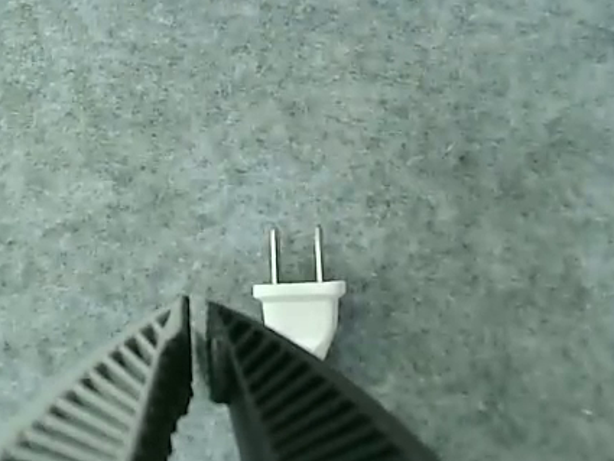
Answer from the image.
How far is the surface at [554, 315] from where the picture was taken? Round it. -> 0.18 metres
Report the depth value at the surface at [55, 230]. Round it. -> 0.18 metres
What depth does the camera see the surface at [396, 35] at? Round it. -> 0.20 metres
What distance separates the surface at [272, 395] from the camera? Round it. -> 0.10 metres
